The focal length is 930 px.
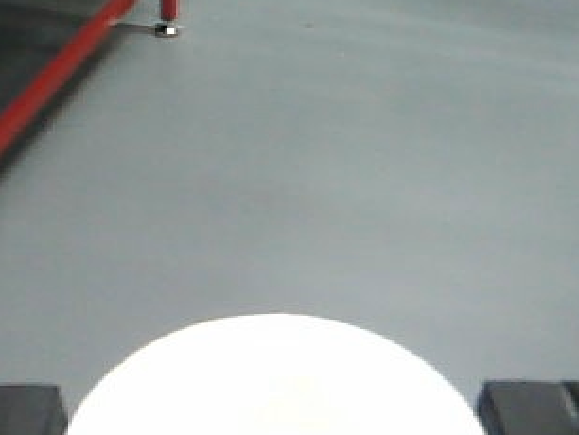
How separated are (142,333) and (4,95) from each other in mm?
914

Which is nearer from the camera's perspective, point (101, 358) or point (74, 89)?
point (101, 358)

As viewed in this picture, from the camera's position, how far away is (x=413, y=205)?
2.054m

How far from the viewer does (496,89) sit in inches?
98.13

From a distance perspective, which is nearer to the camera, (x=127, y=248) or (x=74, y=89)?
(x=127, y=248)

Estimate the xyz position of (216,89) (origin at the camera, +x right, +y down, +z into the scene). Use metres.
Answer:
(-0.188, -0.329, 2.397)

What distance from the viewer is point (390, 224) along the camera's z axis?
199.9 centimetres

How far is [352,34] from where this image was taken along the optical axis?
270.4cm

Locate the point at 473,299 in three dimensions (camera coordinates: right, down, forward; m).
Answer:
(0.355, 0.159, 1.824)

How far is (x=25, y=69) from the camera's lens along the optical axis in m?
2.409

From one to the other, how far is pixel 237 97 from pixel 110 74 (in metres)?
0.342

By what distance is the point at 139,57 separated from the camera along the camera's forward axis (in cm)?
250.9

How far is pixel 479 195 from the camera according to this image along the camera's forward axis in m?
2.103

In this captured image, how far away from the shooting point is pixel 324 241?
1.937m

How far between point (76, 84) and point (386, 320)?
3.566 ft

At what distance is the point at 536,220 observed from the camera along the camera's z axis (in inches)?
80.40

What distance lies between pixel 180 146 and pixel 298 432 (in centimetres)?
208.9

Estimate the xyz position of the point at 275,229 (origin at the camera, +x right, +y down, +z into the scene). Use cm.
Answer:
(-3.0, 2.6, 195.4)

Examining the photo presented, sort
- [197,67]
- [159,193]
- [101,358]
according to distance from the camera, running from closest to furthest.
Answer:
[101,358] → [159,193] → [197,67]

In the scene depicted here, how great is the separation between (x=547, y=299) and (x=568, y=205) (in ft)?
1.105

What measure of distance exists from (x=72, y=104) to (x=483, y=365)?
1.194m

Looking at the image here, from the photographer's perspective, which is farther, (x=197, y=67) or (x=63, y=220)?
(x=197, y=67)

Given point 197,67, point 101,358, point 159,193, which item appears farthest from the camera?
point 197,67
